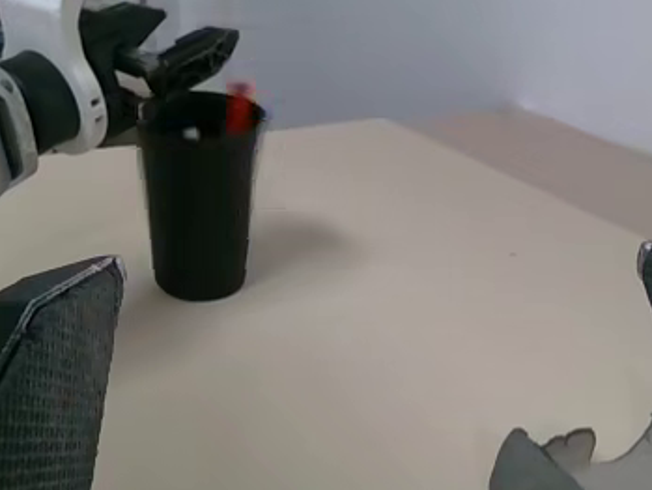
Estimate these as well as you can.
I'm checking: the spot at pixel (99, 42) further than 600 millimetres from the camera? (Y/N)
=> N
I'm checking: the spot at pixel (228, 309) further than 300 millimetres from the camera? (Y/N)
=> Y
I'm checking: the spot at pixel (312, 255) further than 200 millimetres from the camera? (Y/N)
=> Y
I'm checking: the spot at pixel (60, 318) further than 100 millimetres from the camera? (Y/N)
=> N
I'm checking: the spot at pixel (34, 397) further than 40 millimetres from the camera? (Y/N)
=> Y
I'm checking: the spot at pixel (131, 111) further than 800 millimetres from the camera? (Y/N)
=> N
